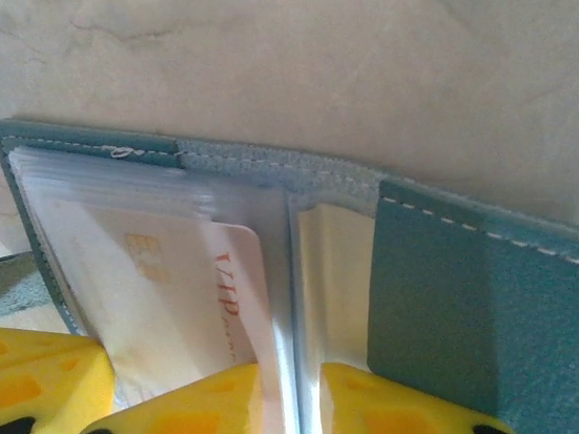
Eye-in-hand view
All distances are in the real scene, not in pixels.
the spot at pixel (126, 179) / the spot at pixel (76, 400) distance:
5.4 centimetres.
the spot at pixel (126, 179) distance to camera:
8.2 centimetres.
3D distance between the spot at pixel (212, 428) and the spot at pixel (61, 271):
6.5 centimetres.
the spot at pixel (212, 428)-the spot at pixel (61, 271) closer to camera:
The spot at pixel (212, 428).
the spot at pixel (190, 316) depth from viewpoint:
8.9 centimetres.
